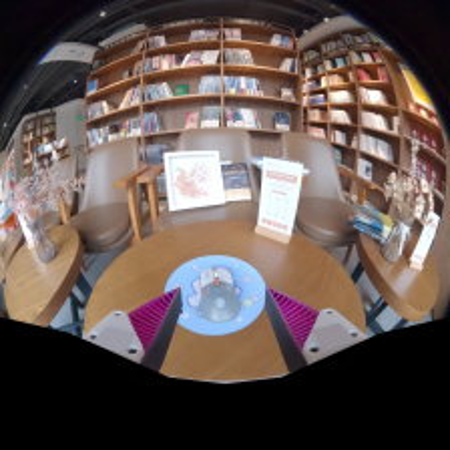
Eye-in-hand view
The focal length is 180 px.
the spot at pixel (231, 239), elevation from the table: 0 mm
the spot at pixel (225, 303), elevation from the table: 44 mm
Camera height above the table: 282 mm
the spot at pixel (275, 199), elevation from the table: 110 mm
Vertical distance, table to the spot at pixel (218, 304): 44 mm
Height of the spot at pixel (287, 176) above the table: 178 mm
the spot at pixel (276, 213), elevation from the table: 71 mm
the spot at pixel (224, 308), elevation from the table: 40 mm
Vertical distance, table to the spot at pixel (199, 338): 0 mm
